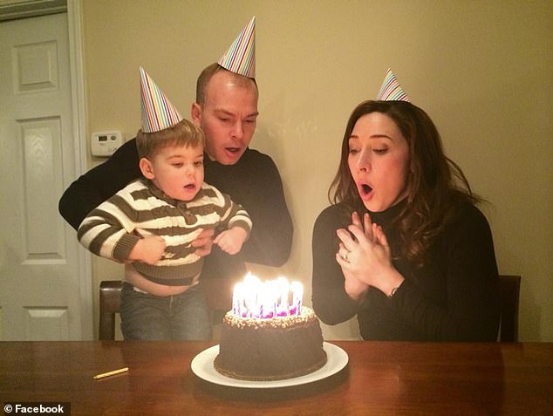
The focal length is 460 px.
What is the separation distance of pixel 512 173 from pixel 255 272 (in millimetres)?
836

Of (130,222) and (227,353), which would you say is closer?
(227,353)

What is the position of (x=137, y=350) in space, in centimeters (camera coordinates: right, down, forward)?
(-33, 34, 108)

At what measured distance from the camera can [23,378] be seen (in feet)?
3.04

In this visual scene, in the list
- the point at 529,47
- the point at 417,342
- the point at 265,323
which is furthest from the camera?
the point at 529,47

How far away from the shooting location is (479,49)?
1372 mm

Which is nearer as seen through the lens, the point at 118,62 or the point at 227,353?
the point at 227,353

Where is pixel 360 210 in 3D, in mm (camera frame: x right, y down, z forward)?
(249, 8, 1352)

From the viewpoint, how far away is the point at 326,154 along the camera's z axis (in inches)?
56.7

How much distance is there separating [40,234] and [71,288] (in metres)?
0.22

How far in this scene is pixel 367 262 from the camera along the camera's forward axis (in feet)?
4.21

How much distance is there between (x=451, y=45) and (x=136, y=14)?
3.35 feet

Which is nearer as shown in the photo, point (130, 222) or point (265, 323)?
point (265, 323)

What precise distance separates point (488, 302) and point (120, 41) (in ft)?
4.55

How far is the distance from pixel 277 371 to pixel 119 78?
114 cm

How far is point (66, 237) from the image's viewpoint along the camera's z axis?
5.17 feet

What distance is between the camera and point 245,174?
1.42 m

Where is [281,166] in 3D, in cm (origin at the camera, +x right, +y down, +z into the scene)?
(2, -13, 147)

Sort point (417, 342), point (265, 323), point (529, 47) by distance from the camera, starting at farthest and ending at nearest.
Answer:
point (529, 47) > point (417, 342) > point (265, 323)

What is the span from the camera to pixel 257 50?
1.45 meters

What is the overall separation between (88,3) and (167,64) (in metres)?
0.36

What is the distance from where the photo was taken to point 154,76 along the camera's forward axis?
152 cm

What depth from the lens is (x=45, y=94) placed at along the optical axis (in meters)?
1.61
